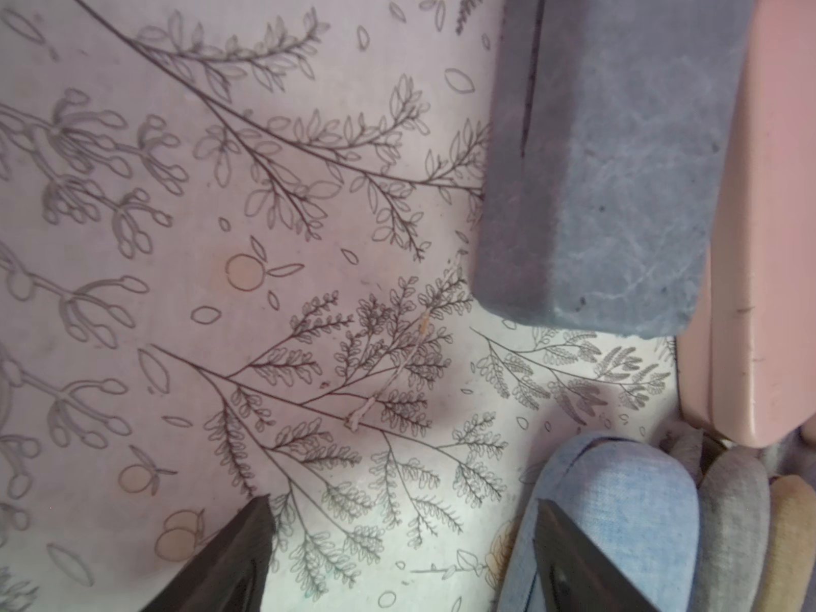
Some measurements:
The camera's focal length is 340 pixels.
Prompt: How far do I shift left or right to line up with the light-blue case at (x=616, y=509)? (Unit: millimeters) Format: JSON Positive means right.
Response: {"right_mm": 66}

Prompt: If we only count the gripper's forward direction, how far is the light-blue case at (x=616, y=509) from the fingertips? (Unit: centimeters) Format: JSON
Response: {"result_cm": 1.0}

